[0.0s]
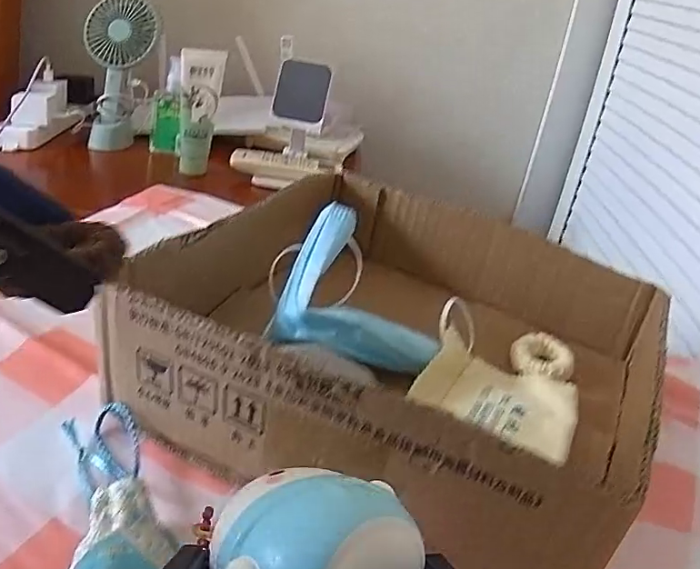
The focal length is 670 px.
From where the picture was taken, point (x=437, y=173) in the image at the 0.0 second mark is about 44 inches away.
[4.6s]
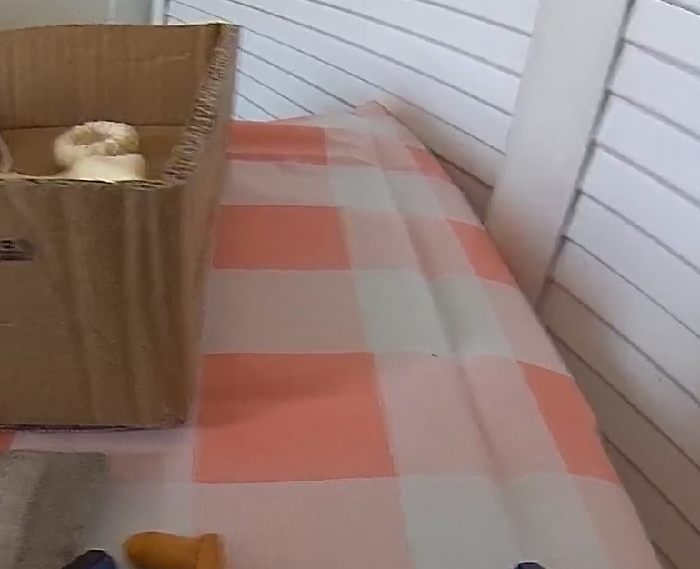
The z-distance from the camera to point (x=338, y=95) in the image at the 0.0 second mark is 41 inches.
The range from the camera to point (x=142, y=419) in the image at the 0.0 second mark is 13 inches.
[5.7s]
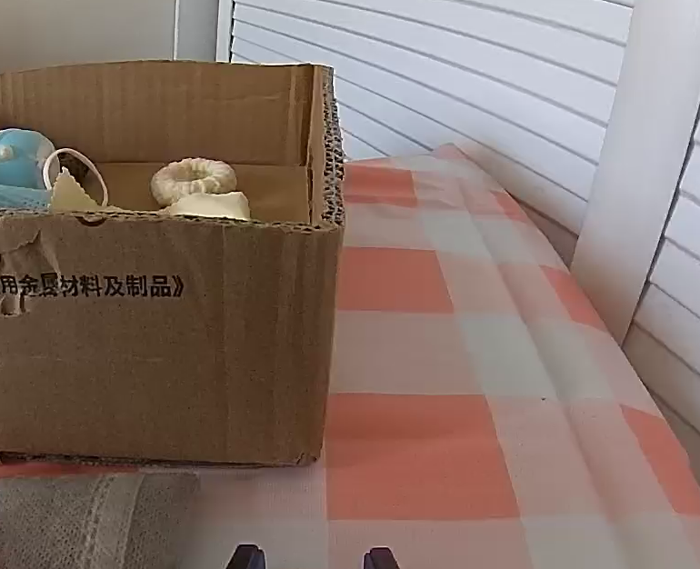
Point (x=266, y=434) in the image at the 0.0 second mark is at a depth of 11 inches.
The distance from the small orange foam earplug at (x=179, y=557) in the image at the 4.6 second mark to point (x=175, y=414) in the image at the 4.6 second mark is 2 inches.
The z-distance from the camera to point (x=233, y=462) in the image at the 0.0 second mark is 12 inches.
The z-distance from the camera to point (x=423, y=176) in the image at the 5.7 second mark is 16 inches.
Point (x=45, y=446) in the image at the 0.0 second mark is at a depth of 12 inches.
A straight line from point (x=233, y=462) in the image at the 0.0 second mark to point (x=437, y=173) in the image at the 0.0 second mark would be 34 inches long.
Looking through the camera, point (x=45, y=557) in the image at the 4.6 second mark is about 6 inches away.
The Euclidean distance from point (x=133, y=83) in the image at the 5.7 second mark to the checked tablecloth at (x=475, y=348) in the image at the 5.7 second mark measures 10 inches.
